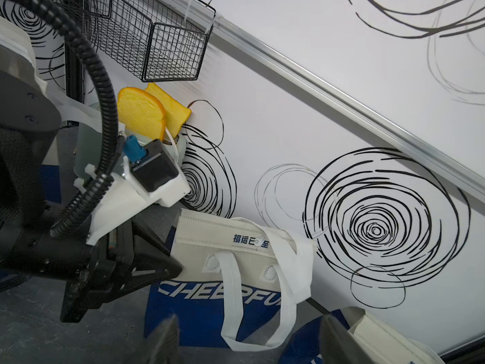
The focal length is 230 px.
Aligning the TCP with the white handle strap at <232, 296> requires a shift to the left.
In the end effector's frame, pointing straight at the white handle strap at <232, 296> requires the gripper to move down.
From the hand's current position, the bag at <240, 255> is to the left.
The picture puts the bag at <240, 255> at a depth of 0.294 m.
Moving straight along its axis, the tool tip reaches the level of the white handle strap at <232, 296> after 0.133 m.
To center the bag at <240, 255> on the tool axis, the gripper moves 0.013 m to the left and 0.106 m down.
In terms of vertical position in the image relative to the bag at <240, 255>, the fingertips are further down.
